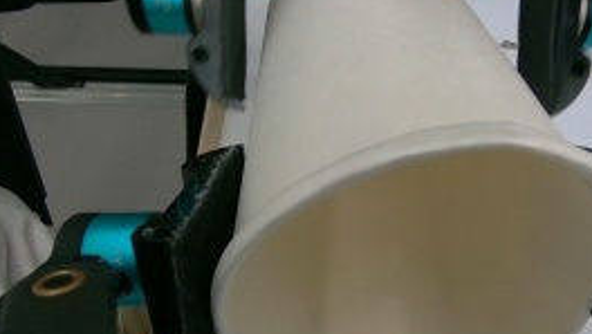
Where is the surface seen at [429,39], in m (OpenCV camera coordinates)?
(0.024, -0.023, 0.087)

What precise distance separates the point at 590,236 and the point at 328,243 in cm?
4.4

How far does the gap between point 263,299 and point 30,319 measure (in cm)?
3.3

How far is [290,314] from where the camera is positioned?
8.4 cm

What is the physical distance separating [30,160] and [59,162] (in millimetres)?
965

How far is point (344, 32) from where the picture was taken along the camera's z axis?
0.09m

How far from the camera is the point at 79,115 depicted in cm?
153.7

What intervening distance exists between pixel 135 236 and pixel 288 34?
0.183 ft

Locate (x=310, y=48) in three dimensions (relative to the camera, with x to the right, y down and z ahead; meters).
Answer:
(0.003, -0.023, 0.096)

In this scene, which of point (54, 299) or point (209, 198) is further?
point (209, 198)

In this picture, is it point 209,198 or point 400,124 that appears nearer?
point 400,124

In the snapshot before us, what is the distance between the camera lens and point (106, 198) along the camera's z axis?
1.27 metres

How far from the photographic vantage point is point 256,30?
420mm

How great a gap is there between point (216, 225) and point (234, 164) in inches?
0.61

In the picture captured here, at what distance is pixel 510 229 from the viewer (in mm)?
76

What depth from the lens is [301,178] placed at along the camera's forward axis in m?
0.07

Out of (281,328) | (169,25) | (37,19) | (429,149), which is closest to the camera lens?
(429,149)

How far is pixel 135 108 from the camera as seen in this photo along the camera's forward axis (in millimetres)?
1546

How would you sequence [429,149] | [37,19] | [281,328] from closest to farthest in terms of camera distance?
[429,149] → [281,328] → [37,19]

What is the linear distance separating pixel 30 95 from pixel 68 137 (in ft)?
0.91

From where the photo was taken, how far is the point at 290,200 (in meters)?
0.07

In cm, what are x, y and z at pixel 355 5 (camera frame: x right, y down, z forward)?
(1.2, -3.2, 10.0)
